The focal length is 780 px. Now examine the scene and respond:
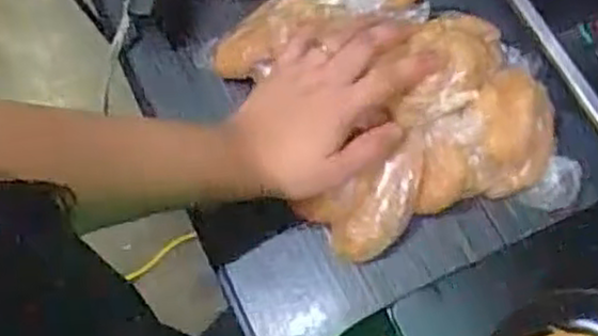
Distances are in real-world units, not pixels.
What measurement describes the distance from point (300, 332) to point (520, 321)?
0.527 ft

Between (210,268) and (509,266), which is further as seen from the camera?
(210,268)

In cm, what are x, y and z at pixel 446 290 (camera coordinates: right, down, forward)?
(9.3, 7.7, 48.9)

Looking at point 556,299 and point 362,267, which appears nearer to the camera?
point 556,299

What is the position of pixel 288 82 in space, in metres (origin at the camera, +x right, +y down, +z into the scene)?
(-0.007, -0.059, 0.538)

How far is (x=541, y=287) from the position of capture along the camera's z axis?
1.536 ft

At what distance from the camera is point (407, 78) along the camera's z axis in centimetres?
53.6

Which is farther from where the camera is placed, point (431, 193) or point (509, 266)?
point (431, 193)

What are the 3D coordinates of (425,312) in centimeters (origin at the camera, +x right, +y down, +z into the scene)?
(8.0, 9.1, 49.3)

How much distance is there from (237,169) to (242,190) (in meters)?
0.019

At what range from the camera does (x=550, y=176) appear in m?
0.553

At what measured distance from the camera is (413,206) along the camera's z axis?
552 millimetres

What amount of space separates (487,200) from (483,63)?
0.099 metres

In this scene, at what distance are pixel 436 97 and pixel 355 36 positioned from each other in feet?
0.233

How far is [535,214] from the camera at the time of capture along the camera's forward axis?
1.829ft

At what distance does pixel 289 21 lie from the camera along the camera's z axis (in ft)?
1.913

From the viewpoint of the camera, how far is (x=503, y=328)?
469mm

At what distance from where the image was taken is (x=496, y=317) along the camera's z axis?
473 millimetres

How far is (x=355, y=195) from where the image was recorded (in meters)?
0.539

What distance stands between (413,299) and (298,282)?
0.315ft

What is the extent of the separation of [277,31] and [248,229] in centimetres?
14.9
